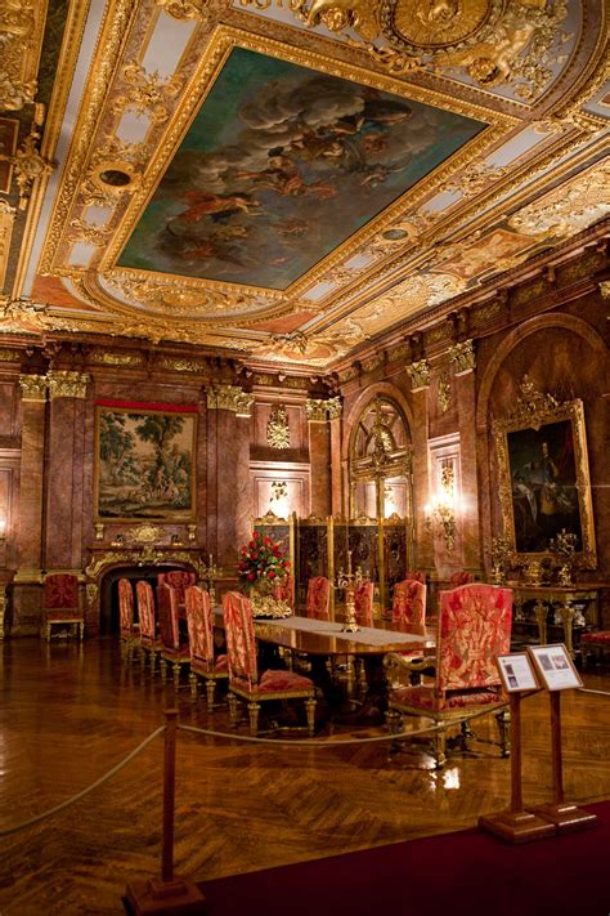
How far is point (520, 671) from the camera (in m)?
3.551
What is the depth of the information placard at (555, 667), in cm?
363.3
